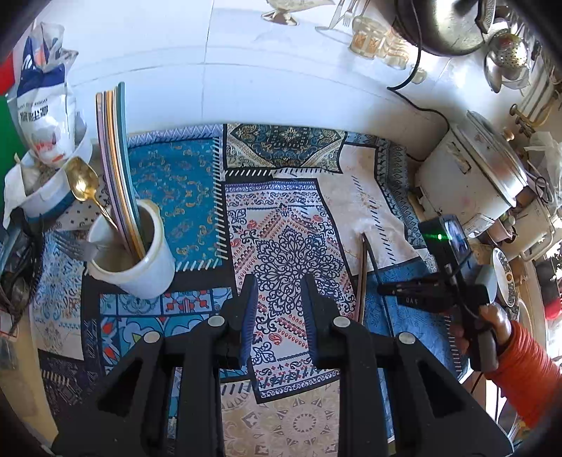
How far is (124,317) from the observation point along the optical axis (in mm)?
202

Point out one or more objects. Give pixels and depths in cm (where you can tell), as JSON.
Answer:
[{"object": "white cup", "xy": [131, 253], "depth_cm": 19.8}, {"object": "gold spoon", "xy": [82, 182]}, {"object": "patterned cloth", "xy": [197, 182], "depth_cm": 33.6}]

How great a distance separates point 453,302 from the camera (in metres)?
0.16

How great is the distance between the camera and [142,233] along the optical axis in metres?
0.20

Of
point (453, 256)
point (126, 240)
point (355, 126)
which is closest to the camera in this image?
point (453, 256)

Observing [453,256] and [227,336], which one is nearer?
[227,336]

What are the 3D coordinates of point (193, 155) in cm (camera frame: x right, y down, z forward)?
(-16.6, -13.3, 36.7)

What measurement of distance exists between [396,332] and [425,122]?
0.47m

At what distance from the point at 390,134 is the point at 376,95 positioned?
4.70 inches

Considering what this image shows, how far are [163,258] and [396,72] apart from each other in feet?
1.56

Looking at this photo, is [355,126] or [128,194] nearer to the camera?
[128,194]

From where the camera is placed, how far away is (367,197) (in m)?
0.40

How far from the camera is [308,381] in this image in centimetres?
22.0

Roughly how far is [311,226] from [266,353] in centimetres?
20.1

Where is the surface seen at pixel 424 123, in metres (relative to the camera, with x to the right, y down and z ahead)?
(0.348, -0.251, 0.397)

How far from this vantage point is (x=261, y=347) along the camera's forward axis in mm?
232

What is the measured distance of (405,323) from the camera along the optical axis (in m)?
0.29

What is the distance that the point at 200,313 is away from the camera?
23.5 centimetres
